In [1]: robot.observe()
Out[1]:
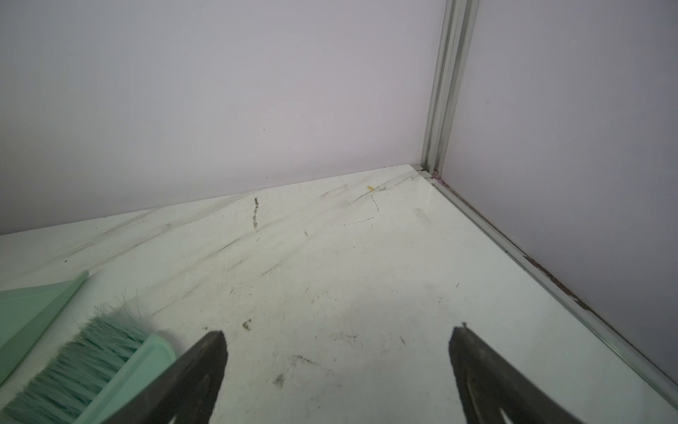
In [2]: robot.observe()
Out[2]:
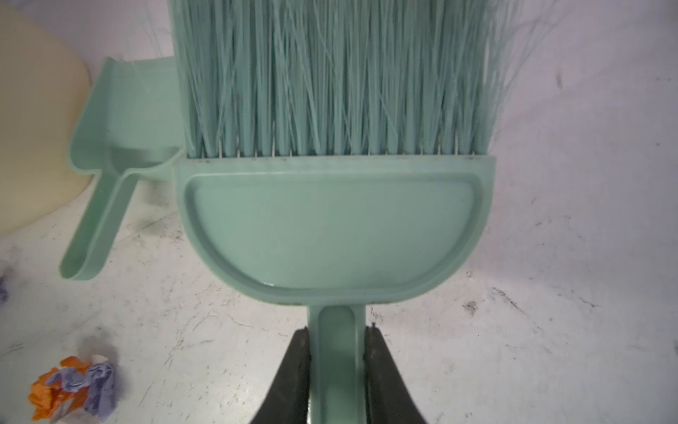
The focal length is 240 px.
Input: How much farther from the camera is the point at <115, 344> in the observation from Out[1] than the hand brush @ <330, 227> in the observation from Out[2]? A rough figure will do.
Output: 109 mm
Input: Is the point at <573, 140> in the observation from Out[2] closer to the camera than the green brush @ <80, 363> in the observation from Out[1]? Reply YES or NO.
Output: YES
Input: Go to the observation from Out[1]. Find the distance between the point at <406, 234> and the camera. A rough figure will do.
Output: 297 mm
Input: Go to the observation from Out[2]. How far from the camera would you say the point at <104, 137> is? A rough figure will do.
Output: 243 mm
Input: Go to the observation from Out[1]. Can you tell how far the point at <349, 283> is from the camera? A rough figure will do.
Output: 245 mm
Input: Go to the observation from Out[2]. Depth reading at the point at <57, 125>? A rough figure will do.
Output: 221 mm
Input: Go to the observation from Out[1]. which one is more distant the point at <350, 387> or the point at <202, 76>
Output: The point at <202, 76>
